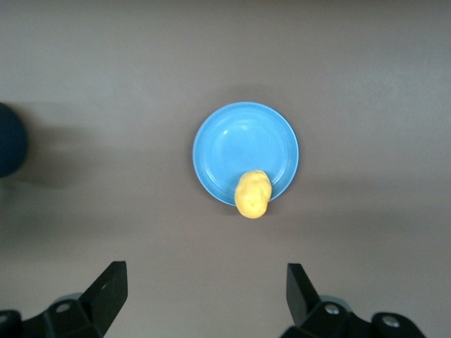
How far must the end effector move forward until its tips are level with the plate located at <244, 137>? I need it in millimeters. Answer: 379 mm.
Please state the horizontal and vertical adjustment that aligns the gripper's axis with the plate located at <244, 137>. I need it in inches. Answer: Right by 1.9 in, up by 3.1 in.
